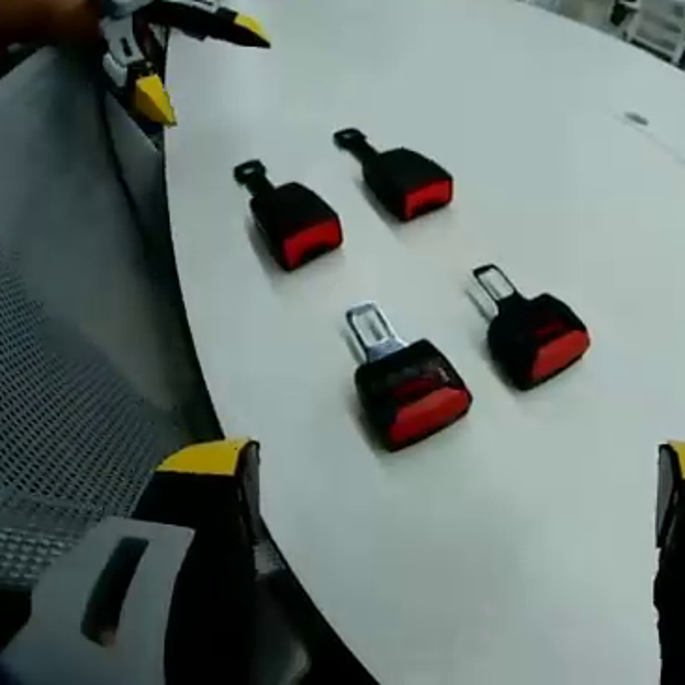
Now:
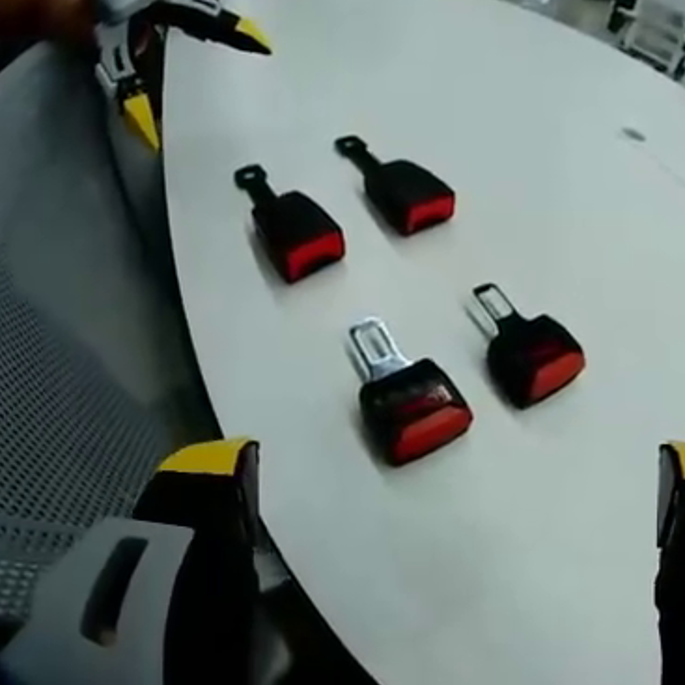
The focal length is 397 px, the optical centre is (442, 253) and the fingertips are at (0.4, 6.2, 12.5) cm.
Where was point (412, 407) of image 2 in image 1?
[408, 388]
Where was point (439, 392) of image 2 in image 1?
[436, 373]
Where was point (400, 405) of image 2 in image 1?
[396, 387]
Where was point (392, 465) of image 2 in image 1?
[390, 450]
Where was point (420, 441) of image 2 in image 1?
[418, 423]
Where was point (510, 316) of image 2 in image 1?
[511, 296]
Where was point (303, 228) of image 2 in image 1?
[301, 217]
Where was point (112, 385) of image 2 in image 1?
[113, 372]
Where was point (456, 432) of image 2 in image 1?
[455, 413]
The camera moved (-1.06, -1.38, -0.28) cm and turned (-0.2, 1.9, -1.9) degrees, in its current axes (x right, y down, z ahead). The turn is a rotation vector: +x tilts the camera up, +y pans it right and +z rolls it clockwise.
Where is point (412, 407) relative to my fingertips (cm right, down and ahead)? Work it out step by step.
In image 1: (408, 388)
Lens distortion: too large to triangulate
Depth ≈ 19.6 cm
Right of the camera ≈ -1.6 cm
Down from the camera ≈ 8.0 cm
From the fingertips = (right, down, depth) - fingertips = (-1.6, 8.0, 19.6) - (0.4, 6.2, 12.5) = (-2.0, 1.8, 7.1) cm
Would closing now pinch that exact spot? no
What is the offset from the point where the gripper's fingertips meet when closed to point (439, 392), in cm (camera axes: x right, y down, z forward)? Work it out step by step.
In image 1: (436, 373)
Lens distortion: too large to triangulate
Depth ≈ 20.3 cm
Right of the camera ≈ -0.2 cm
Down from the camera ≈ 7.4 cm
From the fingertips = (right, down, depth) - fingertips = (-0.2, 7.4, 20.3) - (0.4, 6.2, 12.5) = (-0.6, 1.2, 7.8) cm
Would closing now pinch that exact spot? no
